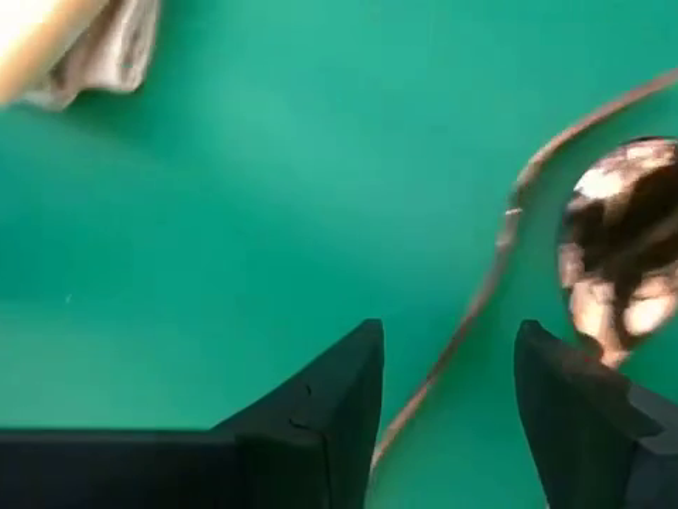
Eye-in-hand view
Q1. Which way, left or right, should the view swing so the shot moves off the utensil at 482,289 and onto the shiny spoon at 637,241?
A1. right

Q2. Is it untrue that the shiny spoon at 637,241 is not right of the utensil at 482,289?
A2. yes

